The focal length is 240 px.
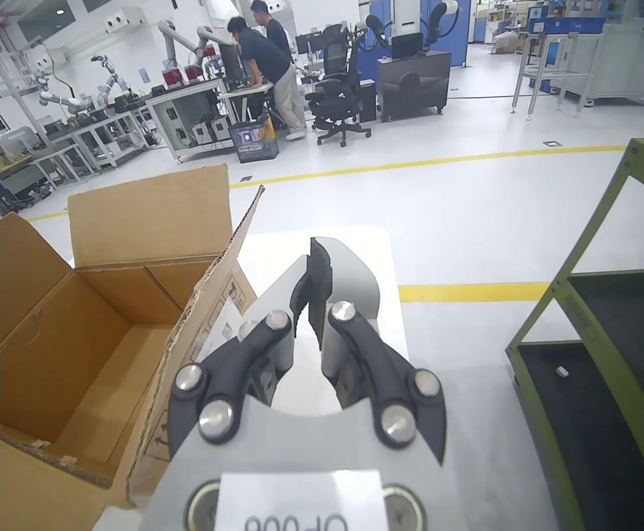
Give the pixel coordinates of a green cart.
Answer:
(578, 326)

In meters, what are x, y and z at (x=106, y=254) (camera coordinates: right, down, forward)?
(-0.312, -0.004, 0.359)

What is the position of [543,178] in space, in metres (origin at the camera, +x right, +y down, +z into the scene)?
(1.733, -0.586, 1.661)

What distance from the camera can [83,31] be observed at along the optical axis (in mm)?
3953

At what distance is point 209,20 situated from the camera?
3.912 meters

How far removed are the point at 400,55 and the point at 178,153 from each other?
321.8cm

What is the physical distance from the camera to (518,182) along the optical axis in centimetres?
168.6

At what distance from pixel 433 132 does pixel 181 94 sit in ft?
10.164

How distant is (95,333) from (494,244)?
1.678 meters

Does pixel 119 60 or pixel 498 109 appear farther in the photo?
pixel 119 60

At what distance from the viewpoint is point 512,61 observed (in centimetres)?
418.0

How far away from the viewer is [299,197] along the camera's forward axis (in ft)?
6.803

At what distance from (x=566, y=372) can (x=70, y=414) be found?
118.4cm

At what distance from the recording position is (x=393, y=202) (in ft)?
5.843

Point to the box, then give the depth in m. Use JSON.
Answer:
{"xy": [76, 322], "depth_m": 0.374}

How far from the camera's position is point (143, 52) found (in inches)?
164.99

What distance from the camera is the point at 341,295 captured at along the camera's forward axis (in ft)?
0.337

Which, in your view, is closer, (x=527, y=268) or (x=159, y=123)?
(x=527, y=268)

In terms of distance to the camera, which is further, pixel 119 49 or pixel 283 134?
pixel 119 49
